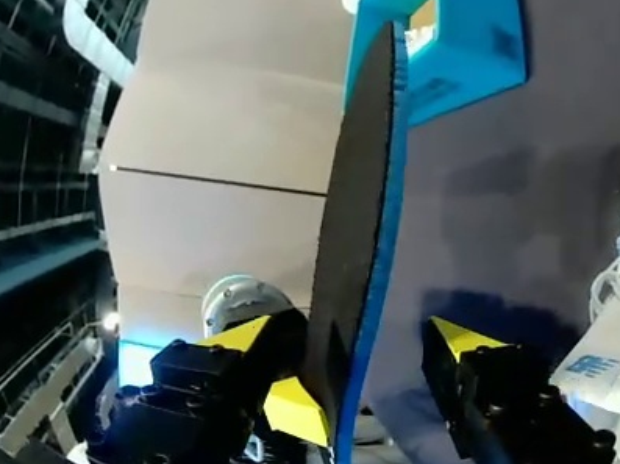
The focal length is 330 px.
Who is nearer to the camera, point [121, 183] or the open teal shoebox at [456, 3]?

The open teal shoebox at [456, 3]

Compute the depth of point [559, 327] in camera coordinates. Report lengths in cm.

Approximately 25.6 cm

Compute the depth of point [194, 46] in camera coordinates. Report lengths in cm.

Approximately 152.5 cm

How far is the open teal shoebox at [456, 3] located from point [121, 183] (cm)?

Approximately 165.8 cm

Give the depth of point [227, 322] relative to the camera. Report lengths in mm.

Approximately 276 mm

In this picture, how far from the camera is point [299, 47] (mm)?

Approximately 1625 mm

